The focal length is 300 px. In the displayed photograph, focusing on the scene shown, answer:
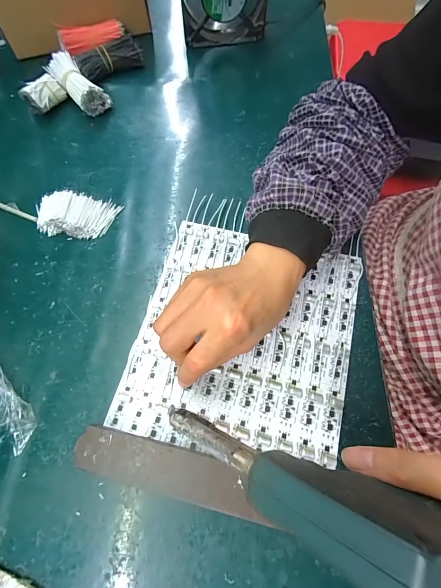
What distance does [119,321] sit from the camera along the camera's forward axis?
301mm

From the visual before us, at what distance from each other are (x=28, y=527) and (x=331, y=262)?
0.356 meters

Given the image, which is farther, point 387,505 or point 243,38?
point 243,38

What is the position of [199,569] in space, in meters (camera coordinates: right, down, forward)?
(-0.016, 0.205, 0.214)

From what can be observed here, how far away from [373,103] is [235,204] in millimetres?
153

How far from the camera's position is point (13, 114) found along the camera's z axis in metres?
0.445

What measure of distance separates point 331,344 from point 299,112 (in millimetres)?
234

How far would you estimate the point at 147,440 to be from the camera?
0.240 m

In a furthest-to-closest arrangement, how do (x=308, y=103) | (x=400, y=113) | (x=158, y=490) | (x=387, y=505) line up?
(x=308, y=103), (x=400, y=113), (x=158, y=490), (x=387, y=505)

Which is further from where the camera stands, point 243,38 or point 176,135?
point 243,38

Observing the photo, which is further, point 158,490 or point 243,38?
point 243,38

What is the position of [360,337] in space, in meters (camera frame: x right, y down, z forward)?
(0.132, 0.042, 0.292)

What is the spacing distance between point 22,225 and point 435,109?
42.0 centimetres

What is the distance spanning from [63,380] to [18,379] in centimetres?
4.3

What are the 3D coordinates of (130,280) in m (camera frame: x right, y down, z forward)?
(-0.096, -0.013, 0.322)

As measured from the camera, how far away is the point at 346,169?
0.280 meters

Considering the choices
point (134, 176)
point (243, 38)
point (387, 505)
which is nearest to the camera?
point (387, 505)

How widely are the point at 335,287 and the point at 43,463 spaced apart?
312mm

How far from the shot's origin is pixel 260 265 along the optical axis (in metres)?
0.255

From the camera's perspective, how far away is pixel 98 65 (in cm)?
45.1

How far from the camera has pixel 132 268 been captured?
1.077 ft

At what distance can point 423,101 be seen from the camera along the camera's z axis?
25.7 centimetres

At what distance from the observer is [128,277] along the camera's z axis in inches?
12.72
